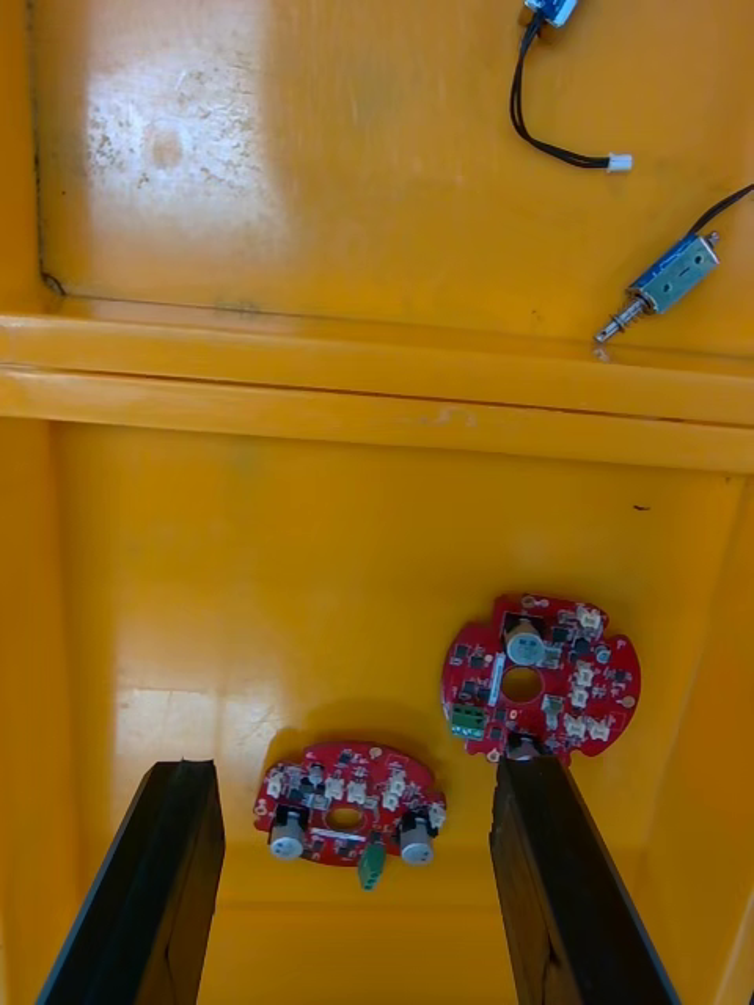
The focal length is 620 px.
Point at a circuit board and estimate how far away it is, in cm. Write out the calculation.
Location: (561, 679)
Endpoints: (444, 674), (640, 683)
Span in pixels = sqrt((640 - 444)^2 + (683 - 674)^2) = 196 px
Physical span ≈ 9.0 cm
Depth = focal length * physical span / span in pixels = 620 * 9.0 / 196 = 28.5 cm
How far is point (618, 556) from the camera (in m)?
0.282
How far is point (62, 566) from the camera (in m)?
0.272
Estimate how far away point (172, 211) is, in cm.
23.2
